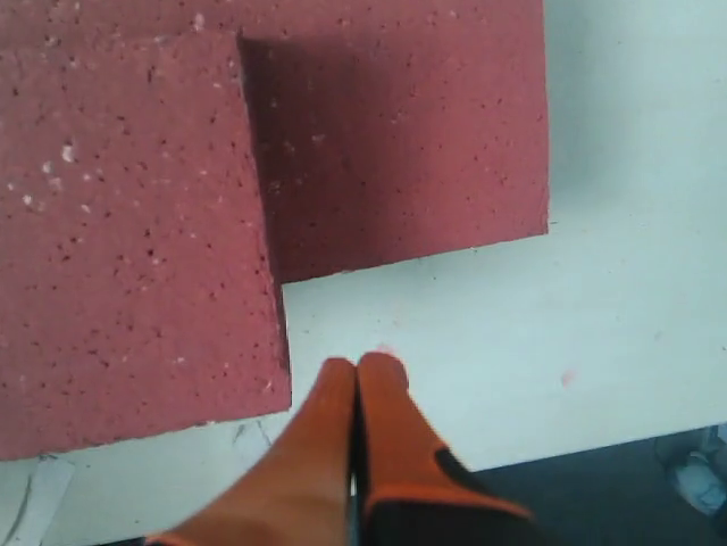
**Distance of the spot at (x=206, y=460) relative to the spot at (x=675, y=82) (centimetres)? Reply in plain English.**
From the spot at (x=675, y=82) to the spot at (x=206, y=460) it is 29.9cm.

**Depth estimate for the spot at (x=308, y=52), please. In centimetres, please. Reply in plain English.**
The camera is separated from the spot at (x=308, y=52) by 20.1cm.

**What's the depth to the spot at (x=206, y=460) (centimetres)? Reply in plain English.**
From the look of it, the spot at (x=206, y=460) is 29.5cm from the camera.

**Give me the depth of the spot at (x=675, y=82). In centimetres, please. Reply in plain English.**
The camera is separated from the spot at (x=675, y=82) by 26.8cm.

